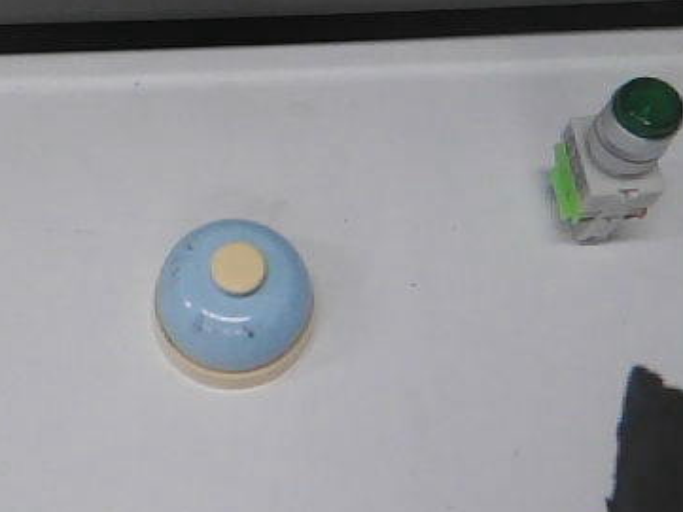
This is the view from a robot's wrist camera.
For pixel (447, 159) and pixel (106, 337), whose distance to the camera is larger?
pixel (447, 159)
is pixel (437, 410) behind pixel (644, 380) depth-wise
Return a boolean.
true
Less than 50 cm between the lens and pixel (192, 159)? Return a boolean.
true
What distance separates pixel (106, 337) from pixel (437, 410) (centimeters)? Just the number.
13.1
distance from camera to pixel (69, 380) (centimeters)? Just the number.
34.5
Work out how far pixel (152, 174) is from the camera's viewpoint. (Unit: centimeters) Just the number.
38.9
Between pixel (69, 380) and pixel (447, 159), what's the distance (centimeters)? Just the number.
18.7
